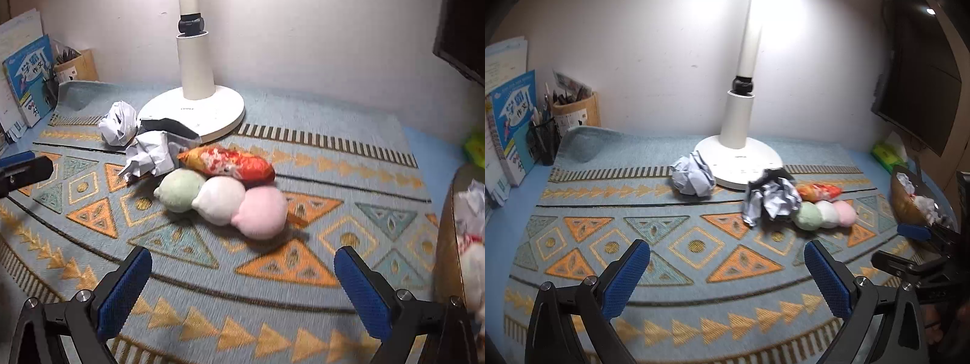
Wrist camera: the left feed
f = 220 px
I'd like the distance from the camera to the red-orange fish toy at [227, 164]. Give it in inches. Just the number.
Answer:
7.2
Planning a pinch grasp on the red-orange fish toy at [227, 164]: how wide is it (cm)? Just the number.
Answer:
2.4
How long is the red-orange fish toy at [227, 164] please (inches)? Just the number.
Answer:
3.3
